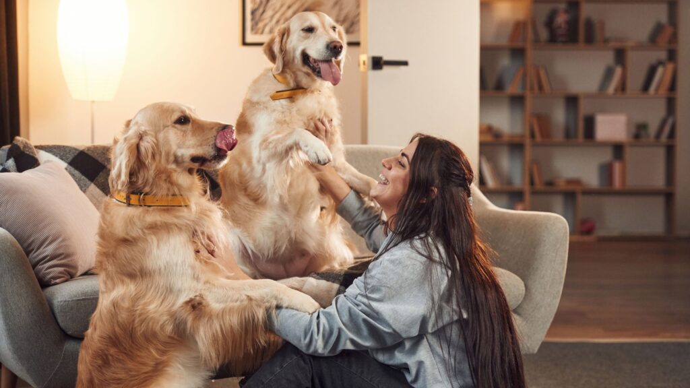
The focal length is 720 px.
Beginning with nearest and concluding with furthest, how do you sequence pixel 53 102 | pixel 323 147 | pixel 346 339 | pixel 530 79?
pixel 346 339, pixel 323 147, pixel 53 102, pixel 530 79

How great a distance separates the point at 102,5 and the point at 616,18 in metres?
4.97

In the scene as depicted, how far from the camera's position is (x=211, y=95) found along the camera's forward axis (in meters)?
5.07

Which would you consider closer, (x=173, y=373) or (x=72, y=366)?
(x=173, y=373)

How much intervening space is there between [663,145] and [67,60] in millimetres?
5524

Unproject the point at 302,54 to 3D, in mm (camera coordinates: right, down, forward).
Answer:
(-120, -390, 2018)

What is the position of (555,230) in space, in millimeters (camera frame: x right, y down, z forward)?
(711, 122, 2432)

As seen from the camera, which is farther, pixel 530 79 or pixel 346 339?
pixel 530 79

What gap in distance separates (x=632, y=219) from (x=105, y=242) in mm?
6400

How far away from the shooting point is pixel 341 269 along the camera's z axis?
2.11 m

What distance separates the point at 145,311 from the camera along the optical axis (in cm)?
163

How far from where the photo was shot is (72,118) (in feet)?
16.5

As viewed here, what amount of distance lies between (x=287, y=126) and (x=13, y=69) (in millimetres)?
3364

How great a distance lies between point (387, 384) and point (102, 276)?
27.7 inches

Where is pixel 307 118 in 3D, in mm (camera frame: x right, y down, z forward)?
(-107, -217, 2059)

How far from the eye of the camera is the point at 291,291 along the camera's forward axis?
1662mm

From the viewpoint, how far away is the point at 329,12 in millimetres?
5055

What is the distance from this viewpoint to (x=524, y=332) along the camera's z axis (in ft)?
7.79

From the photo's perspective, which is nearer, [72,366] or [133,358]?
[133,358]

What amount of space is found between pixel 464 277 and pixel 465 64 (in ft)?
9.55

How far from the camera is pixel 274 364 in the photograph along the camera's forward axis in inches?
64.9

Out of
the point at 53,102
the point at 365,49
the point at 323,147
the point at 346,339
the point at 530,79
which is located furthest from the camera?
the point at 530,79

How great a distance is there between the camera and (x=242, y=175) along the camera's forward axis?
81.7 inches
